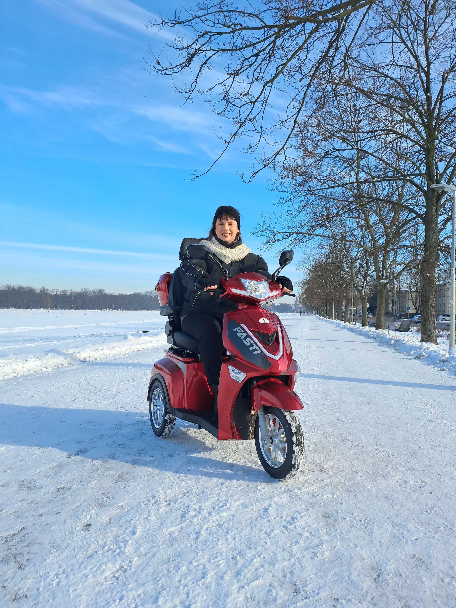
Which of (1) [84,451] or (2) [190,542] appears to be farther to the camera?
(1) [84,451]

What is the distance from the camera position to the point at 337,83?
5.21m

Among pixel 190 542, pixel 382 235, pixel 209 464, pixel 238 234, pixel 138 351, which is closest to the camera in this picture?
pixel 190 542

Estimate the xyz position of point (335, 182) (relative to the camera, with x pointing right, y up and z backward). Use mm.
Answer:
(3233, 3683, -12359)

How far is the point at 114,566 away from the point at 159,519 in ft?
1.41

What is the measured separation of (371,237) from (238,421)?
74.5 ft

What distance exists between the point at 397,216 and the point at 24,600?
17.9 meters

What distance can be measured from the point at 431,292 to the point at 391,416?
1070 cm

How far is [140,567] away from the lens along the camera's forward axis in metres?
1.85

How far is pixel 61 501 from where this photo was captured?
2500 millimetres

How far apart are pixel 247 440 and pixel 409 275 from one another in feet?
78.7

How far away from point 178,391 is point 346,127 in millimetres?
10832

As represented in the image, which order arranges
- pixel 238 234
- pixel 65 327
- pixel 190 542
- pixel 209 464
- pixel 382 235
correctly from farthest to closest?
pixel 65 327, pixel 382 235, pixel 238 234, pixel 209 464, pixel 190 542

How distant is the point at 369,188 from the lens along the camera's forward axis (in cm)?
1529

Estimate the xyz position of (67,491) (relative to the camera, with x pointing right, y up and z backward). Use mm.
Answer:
(-1037, -1210, -2643)

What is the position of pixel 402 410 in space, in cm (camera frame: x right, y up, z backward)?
(207, -127, -487)

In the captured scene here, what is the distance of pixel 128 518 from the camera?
7.55ft

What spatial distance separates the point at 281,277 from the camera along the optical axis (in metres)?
3.54

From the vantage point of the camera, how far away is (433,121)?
13.5 metres

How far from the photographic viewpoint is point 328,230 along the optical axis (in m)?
16.8

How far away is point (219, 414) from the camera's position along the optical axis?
121 inches

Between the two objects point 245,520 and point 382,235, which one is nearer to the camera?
point 245,520

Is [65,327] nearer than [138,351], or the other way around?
[138,351]
